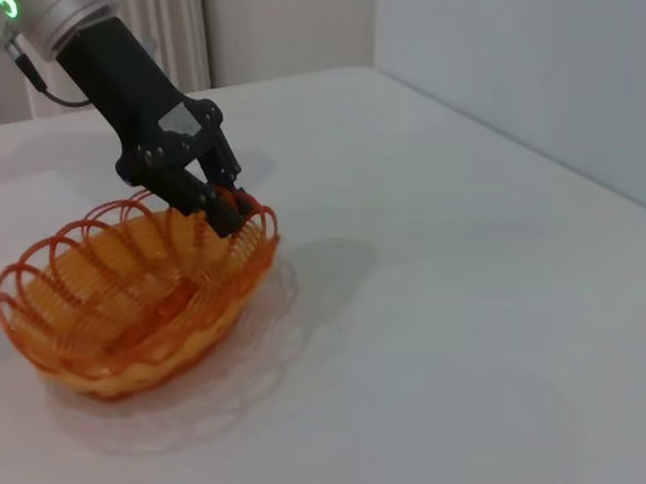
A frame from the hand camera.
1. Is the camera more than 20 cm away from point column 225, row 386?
yes
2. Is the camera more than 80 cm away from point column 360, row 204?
no
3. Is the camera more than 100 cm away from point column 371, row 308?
no
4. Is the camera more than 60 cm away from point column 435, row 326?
no
